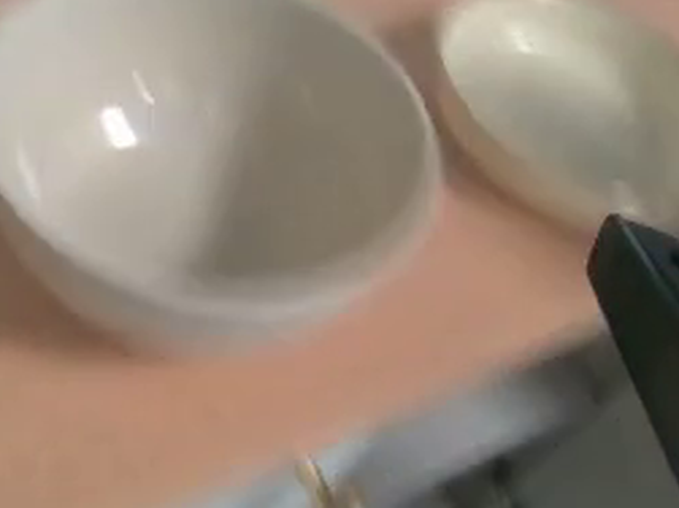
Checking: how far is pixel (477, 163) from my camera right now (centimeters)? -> ~38.7 cm
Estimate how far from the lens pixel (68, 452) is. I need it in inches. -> ~10.4 in
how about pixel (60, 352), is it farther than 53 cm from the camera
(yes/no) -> no
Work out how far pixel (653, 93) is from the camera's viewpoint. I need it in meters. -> ~0.461 m
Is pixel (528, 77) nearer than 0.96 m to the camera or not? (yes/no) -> yes
